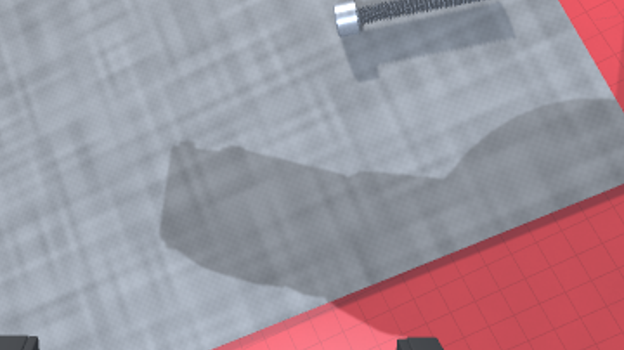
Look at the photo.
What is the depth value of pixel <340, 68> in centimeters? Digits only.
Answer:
26.2
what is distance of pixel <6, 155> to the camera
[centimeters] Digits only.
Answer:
27.7
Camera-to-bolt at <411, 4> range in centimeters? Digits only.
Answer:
25.2
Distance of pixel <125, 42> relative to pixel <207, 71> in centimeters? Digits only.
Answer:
3.8
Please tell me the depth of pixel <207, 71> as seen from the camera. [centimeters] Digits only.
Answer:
27.0
